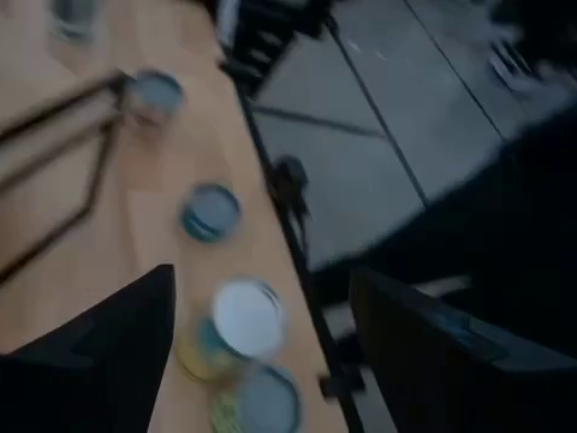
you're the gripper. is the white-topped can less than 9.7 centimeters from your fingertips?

No

